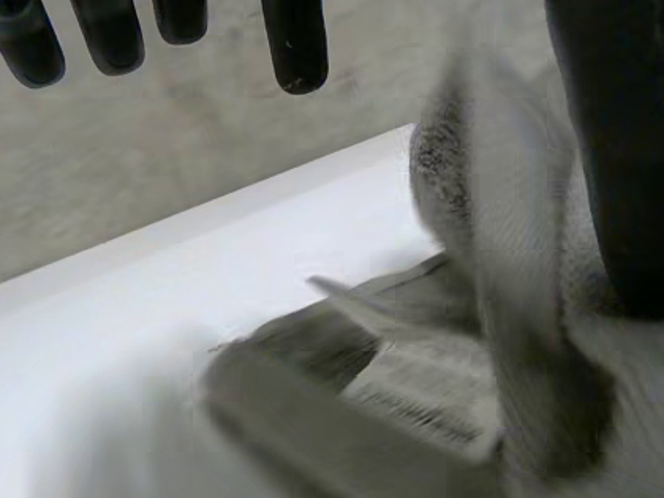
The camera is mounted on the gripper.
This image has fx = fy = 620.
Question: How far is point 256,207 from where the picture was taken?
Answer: around 55.9 cm

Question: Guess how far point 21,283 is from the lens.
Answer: around 53.3 cm

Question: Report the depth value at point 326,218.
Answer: around 48.3 cm

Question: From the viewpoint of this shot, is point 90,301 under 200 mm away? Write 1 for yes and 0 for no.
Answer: 0

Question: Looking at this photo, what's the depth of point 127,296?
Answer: around 44.2 cm

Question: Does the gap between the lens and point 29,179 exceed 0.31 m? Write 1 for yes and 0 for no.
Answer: 1

